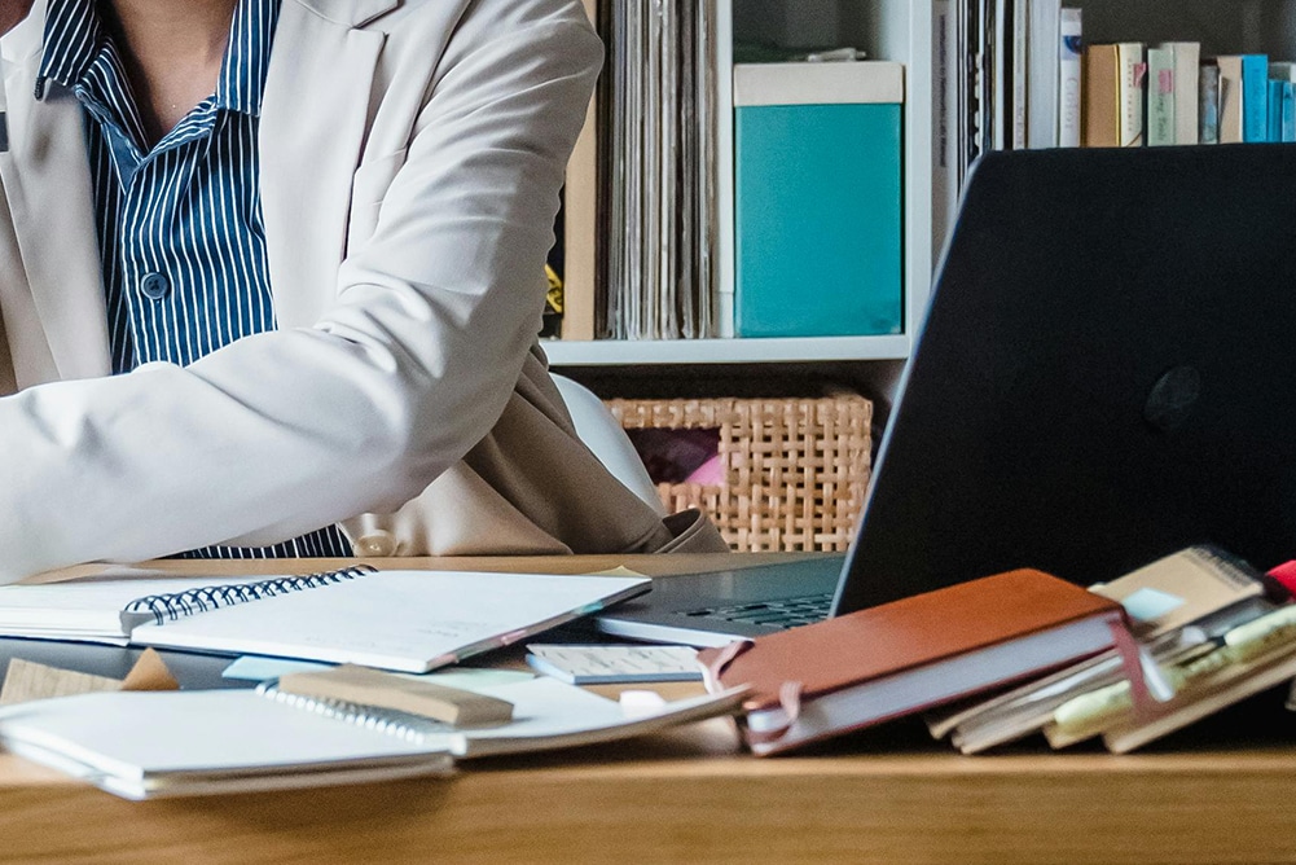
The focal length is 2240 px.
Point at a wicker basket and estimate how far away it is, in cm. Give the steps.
Position in the image: (772, 468)
Opposite edges: (607, 404), (865, 491)
Size in pixels = √((865 - 607)² + (491 - 404)²) = 272 px
Physical size ≈ 28.4 cm
Depth = focal length × physical size / size in pixels = 2240 × 28.4 / 272 = 233.9 cm
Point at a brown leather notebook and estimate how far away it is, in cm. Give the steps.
Position in the image: (913, 655)
Opposite edges: (711, 686), (1119, 605)
Size in pixels = √((1119 - 711)² + (686 - 605)²) = 416 px
Physical size ≈ 15.9 cm
Depth = focal length × physical size / size in pixels = 2240 × 15.9 / 416 = 85.6 cm
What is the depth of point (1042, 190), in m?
0.902
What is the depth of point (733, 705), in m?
0.853
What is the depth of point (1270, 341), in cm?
98.3
